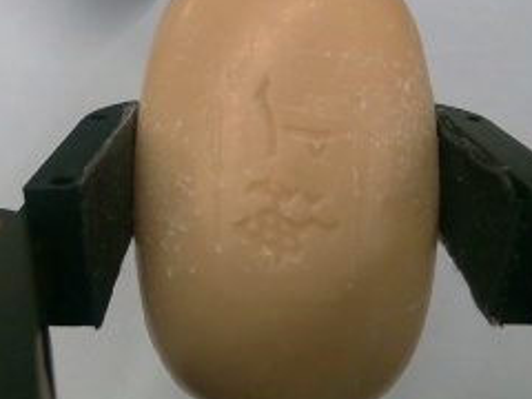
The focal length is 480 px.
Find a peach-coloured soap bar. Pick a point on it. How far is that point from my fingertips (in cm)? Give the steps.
Where the fingertips would meet: pixel (271, 127), depth ≈ 10.8 cm
Peach-coloured soap bar: pixel (287, 193), depth ≈ 8.2 cm
Forward = object depth − fingertip depth = 8.2 − 10.8 = -2.6 cm
Right of the fingertips ≈ 0.1 cm
Down from the fingertips ≈ 1.2 cm
Total distance = √(forward² + right² + down²) = √((-2.6)² + 0.1² + 1.2²) = 2.9 cm
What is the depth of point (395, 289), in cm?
8.5
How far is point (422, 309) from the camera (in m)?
0.090
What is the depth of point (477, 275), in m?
0.084
